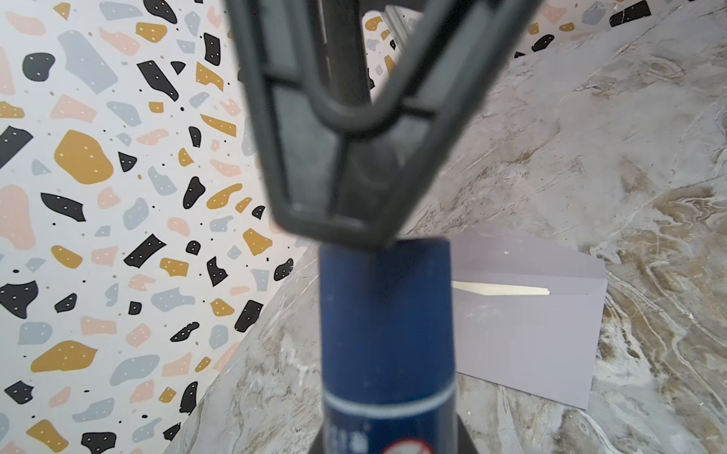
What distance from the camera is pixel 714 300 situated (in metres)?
0.23

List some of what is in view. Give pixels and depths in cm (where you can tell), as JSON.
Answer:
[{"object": "pale grey-lavender envelope", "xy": [529, 337], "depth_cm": 29.8}, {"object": "dark blue glue stick", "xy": [387, 337]}]

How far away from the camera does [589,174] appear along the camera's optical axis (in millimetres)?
369

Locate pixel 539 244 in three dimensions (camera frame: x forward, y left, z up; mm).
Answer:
(353, -193, -19)

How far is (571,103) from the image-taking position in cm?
46.5

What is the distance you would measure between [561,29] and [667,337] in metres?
0.60

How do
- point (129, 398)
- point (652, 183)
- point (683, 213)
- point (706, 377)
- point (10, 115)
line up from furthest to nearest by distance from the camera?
1. point (129, 398)
2. point (10, 115)
3. point (652, 183)
4. point (683, 213)
5. point (706, 377)

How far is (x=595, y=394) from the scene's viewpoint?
0.787 feet

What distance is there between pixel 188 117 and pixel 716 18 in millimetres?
748

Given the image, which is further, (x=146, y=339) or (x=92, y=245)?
(x=146, y=339)

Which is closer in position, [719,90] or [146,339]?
[719,90]

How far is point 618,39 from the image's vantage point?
489mm

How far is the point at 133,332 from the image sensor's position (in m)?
0.55

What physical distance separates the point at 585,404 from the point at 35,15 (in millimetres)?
727

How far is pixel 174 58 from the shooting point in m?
0.57

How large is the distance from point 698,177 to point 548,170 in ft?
0.48

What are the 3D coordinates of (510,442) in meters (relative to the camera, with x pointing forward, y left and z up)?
(0.258, -0.119, -0.162)

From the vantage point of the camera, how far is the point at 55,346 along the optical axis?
0.50 metres
